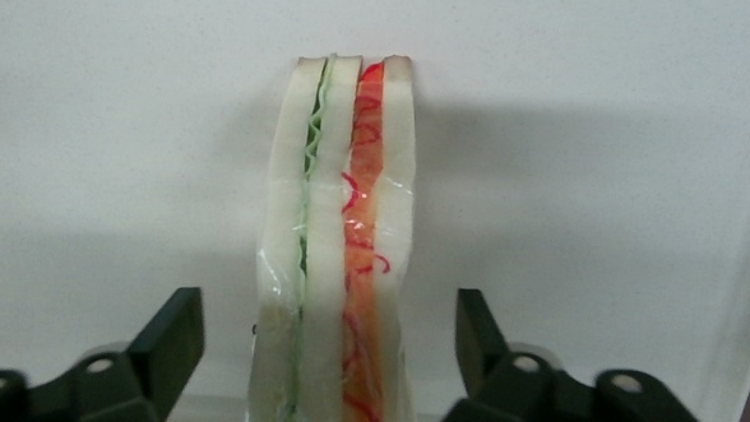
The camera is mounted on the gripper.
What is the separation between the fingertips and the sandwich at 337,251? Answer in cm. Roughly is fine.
3 cm
